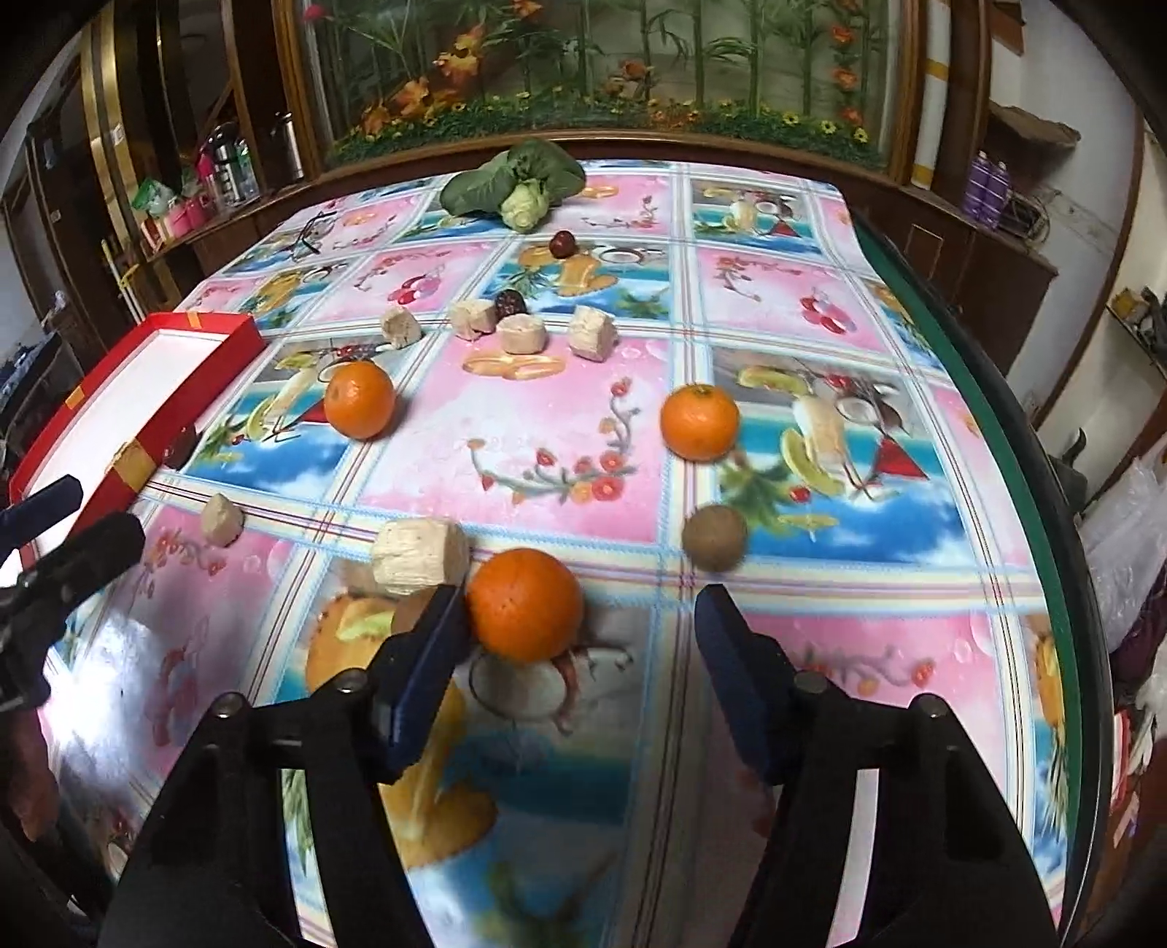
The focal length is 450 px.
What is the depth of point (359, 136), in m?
0.952
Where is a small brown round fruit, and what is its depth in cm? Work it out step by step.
Location: (715, 534)
Edges: (681, 538), (747, 538)
Size in the image = 747 - 681 = 66 px
Real size: about 2.1 cm
Distance from the camera = focal length * real size / size in the image = 450 * 2.1 / 66 = 14.3 cm
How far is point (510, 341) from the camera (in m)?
0.216
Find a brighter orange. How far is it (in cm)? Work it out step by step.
Location: (524, 600)
Edges: (467, 605), (583, 605)
Size in the image = 583 - 467 = 116 px
Real size: about 3.1 cm
Distance from the camera = focal length * real size / size in the image = 450 * 3.1 / 116 = 12.0 cm
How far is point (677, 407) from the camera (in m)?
0.162
